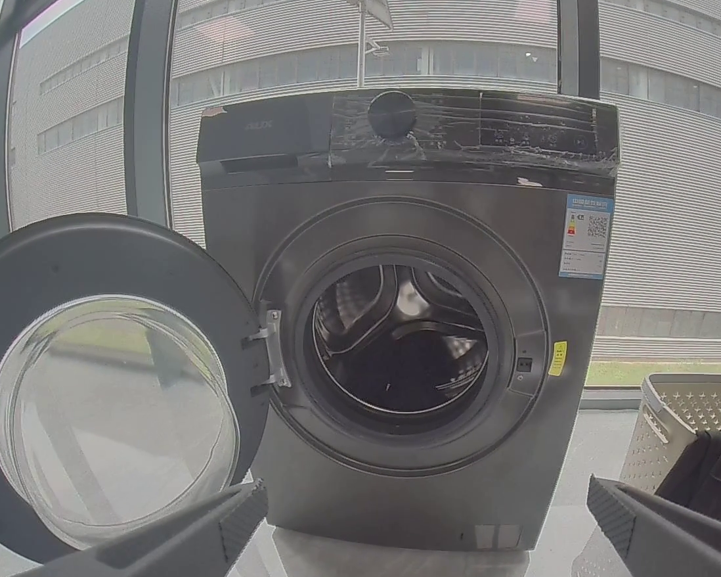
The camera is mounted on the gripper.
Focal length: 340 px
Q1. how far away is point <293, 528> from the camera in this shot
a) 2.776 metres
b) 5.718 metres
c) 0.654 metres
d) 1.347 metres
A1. c) 0.654 metres

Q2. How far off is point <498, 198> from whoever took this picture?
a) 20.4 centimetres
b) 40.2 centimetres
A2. b) 40.2 centimetres

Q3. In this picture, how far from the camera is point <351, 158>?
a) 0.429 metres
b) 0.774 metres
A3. a) 0.429 metres

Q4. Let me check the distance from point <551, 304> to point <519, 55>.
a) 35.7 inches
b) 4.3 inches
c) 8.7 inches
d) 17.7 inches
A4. a) 35.7 inches

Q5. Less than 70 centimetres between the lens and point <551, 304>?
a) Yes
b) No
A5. a) Yes

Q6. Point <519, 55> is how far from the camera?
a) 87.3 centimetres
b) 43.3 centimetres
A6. a) 87.3 centimetres

